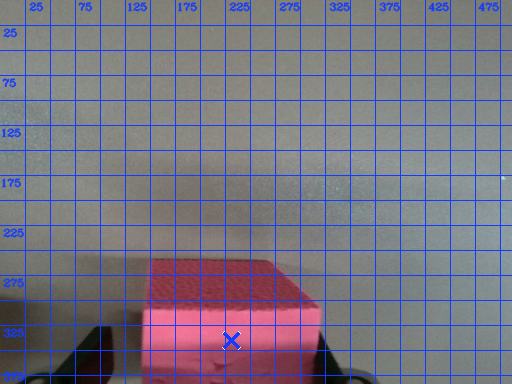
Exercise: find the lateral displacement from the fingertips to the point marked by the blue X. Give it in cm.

1.1 cm right.

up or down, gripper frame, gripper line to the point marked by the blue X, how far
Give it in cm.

2.6 cm up.

